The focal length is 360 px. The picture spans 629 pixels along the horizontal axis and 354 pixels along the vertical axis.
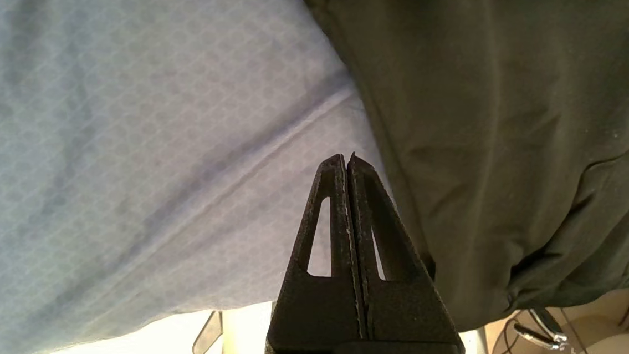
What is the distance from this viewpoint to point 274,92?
0.18 metres

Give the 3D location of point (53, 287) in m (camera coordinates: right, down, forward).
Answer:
(-0.138, 0.058, 0.187)

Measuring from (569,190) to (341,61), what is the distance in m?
0.18

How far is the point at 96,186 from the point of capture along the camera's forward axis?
6.72 inches

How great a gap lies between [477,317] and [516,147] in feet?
0.49

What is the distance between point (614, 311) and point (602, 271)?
3.809 feet

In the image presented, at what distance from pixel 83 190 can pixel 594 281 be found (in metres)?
0.38

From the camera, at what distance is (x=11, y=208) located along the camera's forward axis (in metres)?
0.17

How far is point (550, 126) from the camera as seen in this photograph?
215 millimetres

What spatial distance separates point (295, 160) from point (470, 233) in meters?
0.12

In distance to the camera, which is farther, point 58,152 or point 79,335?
point 79,335

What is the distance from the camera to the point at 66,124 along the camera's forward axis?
16.0cm

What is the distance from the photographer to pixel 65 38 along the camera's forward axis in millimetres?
150

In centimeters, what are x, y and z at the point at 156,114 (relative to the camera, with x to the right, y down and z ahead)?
(-7.4, -2.9, 16.8)

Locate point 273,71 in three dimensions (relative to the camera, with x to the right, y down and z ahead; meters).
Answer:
(-0.020, -0.052, 0.177)

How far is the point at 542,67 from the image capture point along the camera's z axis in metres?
0.20

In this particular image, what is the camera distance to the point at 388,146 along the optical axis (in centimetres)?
18.8

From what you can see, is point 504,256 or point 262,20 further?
point 504,256

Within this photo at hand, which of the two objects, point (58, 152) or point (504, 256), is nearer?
point (58, 152)

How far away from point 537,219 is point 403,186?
4.68 inches

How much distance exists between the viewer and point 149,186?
0.18m
